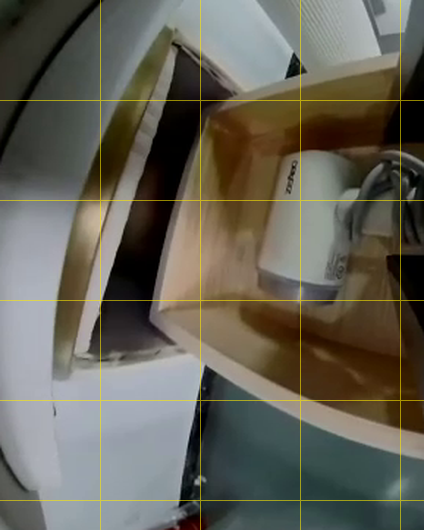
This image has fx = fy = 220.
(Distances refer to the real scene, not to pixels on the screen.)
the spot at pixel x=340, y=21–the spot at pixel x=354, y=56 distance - 14.3 cm.
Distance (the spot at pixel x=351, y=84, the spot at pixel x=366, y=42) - 67.8 cm.
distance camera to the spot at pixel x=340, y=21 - 29.3 cm.
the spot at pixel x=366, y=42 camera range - 33.8 cm.
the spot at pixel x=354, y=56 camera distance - 39.0 cm.
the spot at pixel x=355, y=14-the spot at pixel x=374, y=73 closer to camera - The spot at pixel x=374, y=73.
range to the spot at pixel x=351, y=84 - 10.3 cm.
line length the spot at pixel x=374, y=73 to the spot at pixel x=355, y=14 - 63.1 cm.
